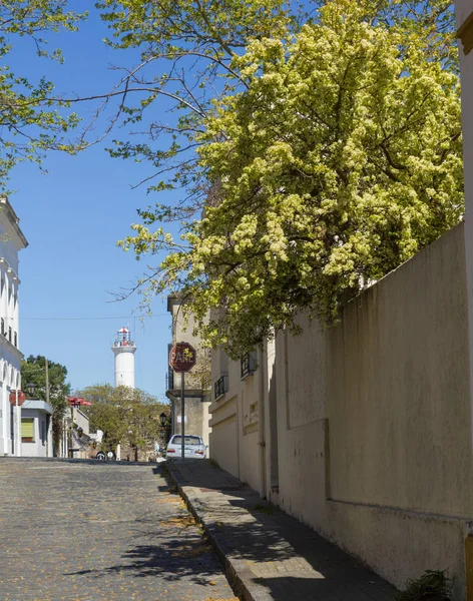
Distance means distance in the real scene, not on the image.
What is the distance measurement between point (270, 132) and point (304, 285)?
157cm

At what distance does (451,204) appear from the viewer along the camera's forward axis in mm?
9375

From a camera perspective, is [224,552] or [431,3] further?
[431,3]

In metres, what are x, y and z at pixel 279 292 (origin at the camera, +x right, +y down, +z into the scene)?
(0.43, -0.08, 9.95)

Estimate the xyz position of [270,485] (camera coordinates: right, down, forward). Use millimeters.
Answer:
(535, 2945, 15531)

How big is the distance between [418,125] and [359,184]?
0.81 metres

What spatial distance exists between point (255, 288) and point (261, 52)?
2.34 metres

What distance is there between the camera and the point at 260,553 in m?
10.1

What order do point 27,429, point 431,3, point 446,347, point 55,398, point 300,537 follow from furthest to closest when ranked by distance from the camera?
point 55,398, point 27,429, point 431,3, point 300,537, point 446,347

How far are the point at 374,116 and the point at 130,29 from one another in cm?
659

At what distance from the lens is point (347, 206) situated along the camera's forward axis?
9086 millimetres

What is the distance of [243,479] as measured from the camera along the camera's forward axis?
1984 cm

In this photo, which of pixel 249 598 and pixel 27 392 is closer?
pixel 249 598

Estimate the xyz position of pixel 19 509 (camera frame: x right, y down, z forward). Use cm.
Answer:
(-356, 342, 1598)

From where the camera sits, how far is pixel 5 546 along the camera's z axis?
1180 centimetres

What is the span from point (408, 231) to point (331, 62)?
1.82 metres

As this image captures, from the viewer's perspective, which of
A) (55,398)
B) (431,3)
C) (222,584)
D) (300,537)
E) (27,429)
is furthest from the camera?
(55,398)

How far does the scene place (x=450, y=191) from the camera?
9.23 m

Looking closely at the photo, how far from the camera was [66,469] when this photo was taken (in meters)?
24.8

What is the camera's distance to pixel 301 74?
9469mm

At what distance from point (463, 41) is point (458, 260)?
1472 millimetres

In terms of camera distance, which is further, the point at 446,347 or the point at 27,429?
the point at 27,429

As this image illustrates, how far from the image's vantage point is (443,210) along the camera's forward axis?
9.34 metres
